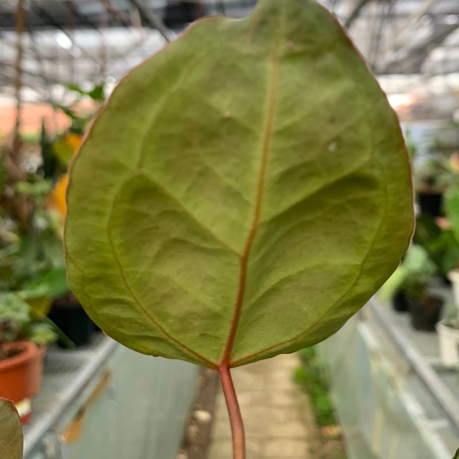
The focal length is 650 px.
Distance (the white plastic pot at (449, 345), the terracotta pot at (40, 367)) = 74.0cm.
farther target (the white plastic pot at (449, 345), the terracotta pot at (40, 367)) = The white plastic pot.
